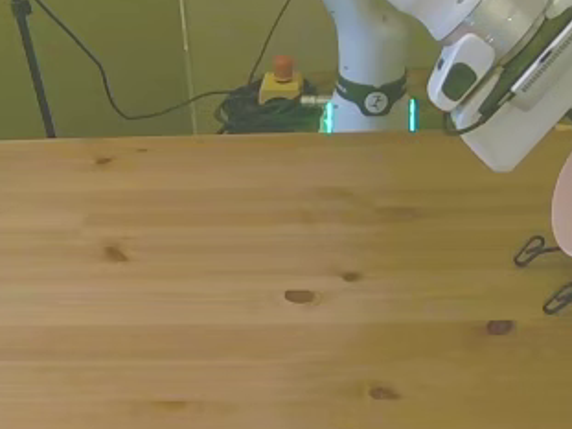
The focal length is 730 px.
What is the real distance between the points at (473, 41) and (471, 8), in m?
0.027
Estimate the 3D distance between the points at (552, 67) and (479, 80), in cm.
6.5
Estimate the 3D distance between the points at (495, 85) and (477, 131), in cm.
4.3
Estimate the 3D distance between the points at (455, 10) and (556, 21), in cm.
8.9
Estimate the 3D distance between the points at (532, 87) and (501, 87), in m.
0.026
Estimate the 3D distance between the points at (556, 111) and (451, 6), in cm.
13.3
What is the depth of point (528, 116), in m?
0.629
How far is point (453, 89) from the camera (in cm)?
61.5
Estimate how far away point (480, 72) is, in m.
0.605
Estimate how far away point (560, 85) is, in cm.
61.7
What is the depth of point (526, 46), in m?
0.600
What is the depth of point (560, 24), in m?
0.605
